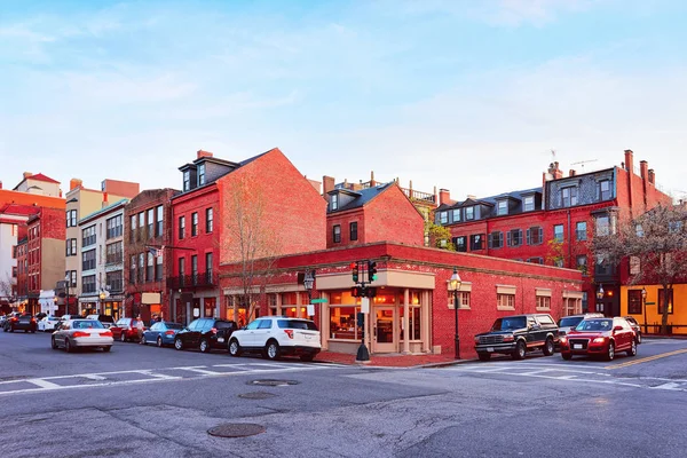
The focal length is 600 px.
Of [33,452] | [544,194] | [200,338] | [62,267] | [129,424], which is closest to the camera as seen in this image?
[33,452]

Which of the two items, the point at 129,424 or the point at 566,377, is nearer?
the point at 129,424

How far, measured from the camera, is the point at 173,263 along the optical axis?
45.3 m

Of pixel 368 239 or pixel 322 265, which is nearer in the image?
pixel 322 265

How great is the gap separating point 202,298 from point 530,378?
28570 mm

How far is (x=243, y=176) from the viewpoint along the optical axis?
41.3 meters

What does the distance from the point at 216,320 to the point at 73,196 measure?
4570 cm

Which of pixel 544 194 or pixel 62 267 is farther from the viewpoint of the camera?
pixel 62 267

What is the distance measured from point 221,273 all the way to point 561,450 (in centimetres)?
3276

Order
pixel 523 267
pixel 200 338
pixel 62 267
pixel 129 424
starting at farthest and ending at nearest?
pixel 62 267, pixel 523 267, pixel 200 338, pixel 129 424

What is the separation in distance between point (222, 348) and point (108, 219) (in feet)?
109

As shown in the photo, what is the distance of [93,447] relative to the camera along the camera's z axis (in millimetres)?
8188

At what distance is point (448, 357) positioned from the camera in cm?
2622

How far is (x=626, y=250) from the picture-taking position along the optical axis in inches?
1858

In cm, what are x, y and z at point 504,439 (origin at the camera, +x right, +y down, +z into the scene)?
(234, 306, 879)

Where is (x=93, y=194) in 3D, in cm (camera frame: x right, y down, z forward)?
(-2777, -388, 6706)

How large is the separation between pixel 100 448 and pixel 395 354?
65.4 ft

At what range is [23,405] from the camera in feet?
38.6

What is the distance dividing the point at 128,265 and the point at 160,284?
7.09m

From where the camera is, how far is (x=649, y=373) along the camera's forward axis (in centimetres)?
1894

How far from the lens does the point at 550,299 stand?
40.3 m

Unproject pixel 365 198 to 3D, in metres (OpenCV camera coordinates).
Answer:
(1.92, -2.61, 52.03)

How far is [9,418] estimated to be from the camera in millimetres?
10422
